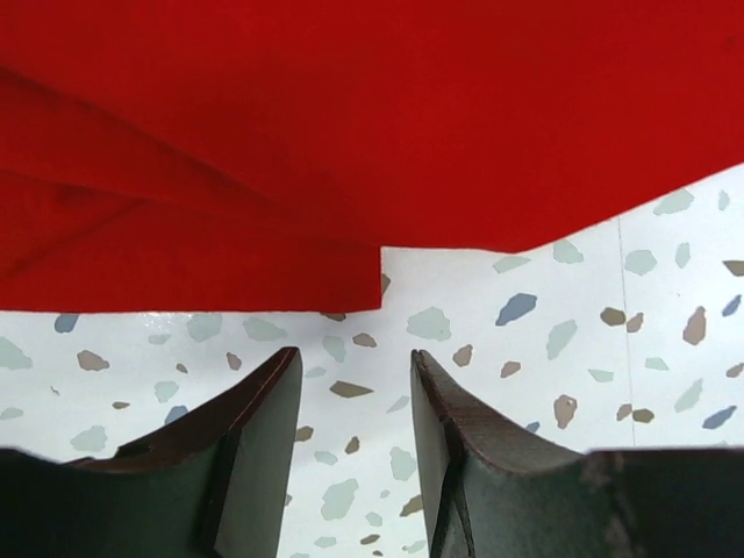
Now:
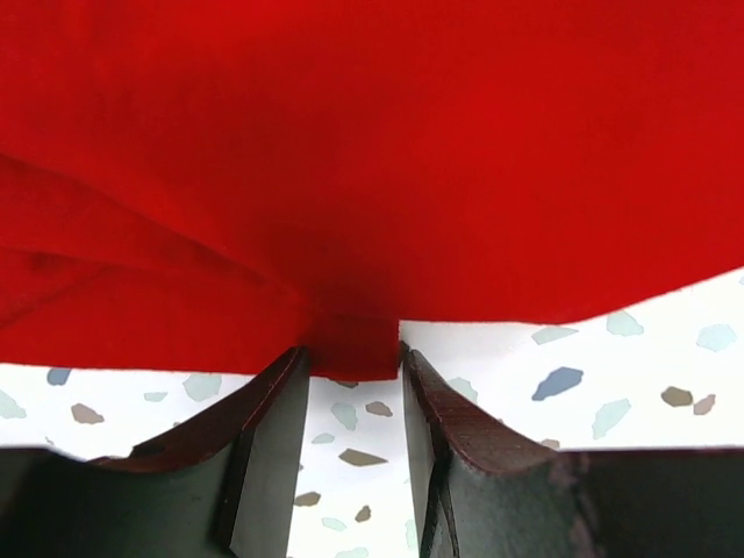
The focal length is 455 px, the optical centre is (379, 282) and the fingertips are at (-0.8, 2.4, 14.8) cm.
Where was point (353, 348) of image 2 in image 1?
[342, 280]
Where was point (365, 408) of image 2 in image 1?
[352, 340]
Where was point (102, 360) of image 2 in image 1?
[110, 304]
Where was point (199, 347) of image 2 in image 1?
[202, 286]
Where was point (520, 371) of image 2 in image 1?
[484, 298]
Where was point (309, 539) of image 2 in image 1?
[304, 475]
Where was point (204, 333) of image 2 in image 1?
[206, 272]
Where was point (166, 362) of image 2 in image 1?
[171, 302]
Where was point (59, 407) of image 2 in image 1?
[66, 355]
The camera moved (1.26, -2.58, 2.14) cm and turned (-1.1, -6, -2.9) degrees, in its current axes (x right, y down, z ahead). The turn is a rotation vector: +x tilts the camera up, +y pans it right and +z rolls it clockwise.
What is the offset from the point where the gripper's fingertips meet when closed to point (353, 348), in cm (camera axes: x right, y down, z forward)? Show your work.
In image 1: (342, 280)
Lens distortion: small
Corrected for the turn = (342, 280) rotated by (1.1, 6, 2.9) degrees = (390, 271)
Shift in y = 271 − 348 = -77 px
Pixels from centre = 271 − 282 = -11 px
Depth = (focal length × move down − pixels from centre × move ahead) / shift = (455 × (-2.58) − (-11) × 2.14) / (-77) = (-1173.9 − (-23.54)) / (-77) = -1150.36 / (-77) = 14.9 cm
Right of the camera = (x − centre x) × depth / focal length = (353 − 379) × 14.9 / 455 = -0.9 cm
Down from the camera = (y − centre y) × depth / focal length = (348 − 282) × 14.9 / 455 = 2.2 cm
Offset = (right, down, depth) − fingertips = (-0.9, 2.2, 14.9) − (-0.8, 2.4, 14.8) = (-0.1, -0.2, 0.1) cm
Between the fingers? yes
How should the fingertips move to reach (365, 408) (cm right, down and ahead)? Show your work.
In image 1: (352, 340)
Lens distortion: small
Corrected for the turn = (352, 340) rotated by (1.1, 6, 2.9) degrees = (397, 331)
Shift in y = 331 − 408 = -77 px
Pixels from centre = 331 − 282 = 49 px
Depth = (focal length × move down − pixels from centre × move ahead) / shift = (455 × (-2.58) − 49 × 2.14) / (-77) = (-1173.9 − 104.86) / (-77) = -1278.76 / (-77) = 16.6 cm
Right of the camera = (x − centre x) × depth / focal length = (365 − 379) × 16.6 / 455 = -0.5 cm
Down from the camera = (y − centre y) × depth / focal length = (408 − 282) × 16.6 / 455 = 4.6 cm
Offset = (right, down, depth) − fingertips = (-0.5, 4.6, 16.6) − (-0.8, 2.4, 14.8) = (0.3, 2.2, 1.8) cm
Between the fingers? no
